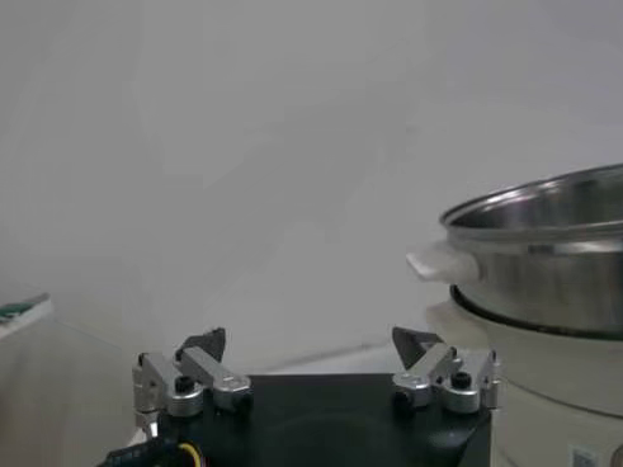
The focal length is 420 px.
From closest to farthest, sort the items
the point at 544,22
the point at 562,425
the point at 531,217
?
1. the point at 562,425
2. the point at 531,217
3. the point at 544,22

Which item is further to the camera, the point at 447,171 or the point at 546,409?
the point at 447,171

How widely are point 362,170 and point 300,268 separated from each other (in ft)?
0.602

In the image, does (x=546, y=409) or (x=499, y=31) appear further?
(x=499, y=31)

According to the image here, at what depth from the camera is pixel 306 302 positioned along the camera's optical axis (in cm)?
68.3

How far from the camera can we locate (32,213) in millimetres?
657

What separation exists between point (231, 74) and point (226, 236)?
252mm

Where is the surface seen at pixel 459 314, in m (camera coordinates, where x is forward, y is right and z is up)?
(0.366, 0.127, -0.070)

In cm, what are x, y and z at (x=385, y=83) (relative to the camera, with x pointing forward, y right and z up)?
(64.2, 11.1, 22.8)

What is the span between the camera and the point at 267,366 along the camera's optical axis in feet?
2.280

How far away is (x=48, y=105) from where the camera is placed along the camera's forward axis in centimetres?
63.7

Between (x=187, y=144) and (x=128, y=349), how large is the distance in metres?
0.361

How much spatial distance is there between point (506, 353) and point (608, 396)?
2.62 inches

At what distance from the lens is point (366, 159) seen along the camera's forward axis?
65.6cm

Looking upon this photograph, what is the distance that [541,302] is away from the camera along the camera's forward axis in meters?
0.291

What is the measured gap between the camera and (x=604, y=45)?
24.93 inches

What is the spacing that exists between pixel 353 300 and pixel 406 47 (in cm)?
39.8

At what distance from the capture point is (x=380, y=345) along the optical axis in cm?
67.7

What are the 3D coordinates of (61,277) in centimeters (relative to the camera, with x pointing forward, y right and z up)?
(67.2, -42.0, -7.4)

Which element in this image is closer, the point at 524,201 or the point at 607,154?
the point at 524,201

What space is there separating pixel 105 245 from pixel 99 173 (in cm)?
11.8

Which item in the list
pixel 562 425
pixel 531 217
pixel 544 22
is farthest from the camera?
pixel 544 22

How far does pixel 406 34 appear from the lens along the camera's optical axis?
0.633 metres
